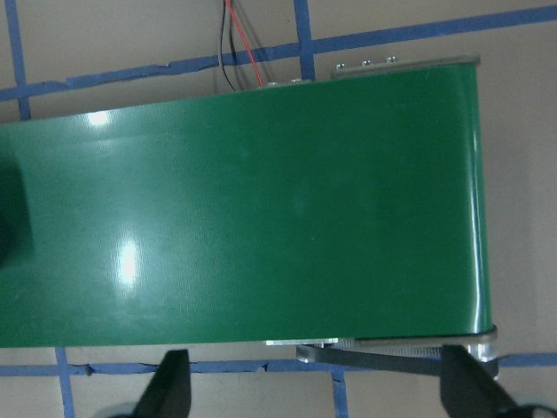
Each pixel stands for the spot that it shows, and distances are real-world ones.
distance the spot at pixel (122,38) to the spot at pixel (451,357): 32 centimeters
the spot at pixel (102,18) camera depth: 32 centimeters
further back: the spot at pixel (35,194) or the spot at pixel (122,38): The spot at pixel (122,38)
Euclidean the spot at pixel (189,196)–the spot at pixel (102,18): 18 centimeters
